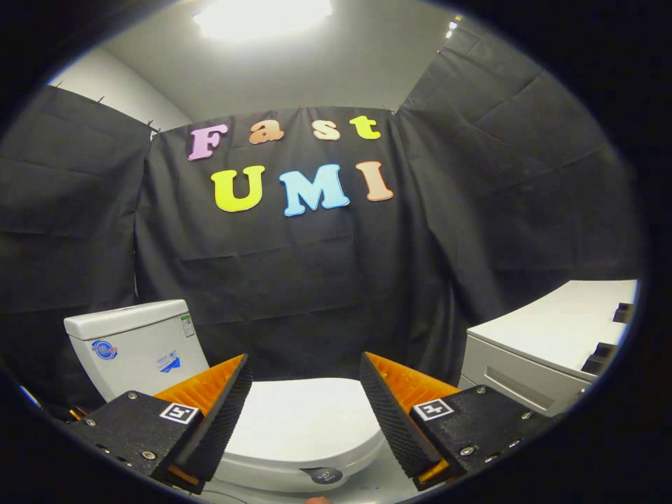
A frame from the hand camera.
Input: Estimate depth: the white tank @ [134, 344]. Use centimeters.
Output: 28.2
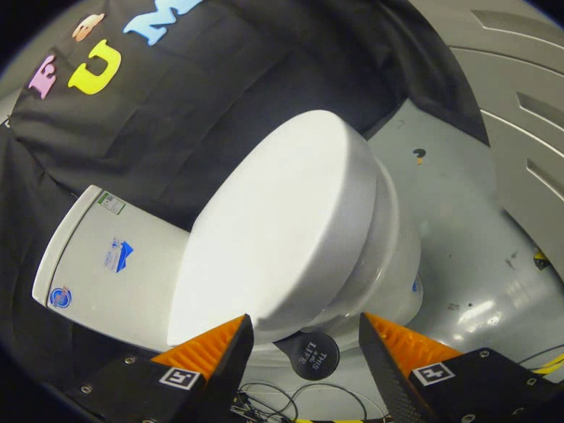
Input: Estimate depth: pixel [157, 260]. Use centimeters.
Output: 44.6
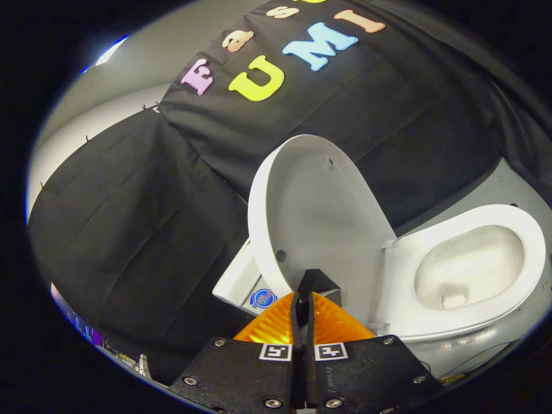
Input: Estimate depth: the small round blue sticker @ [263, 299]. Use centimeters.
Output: 29.7
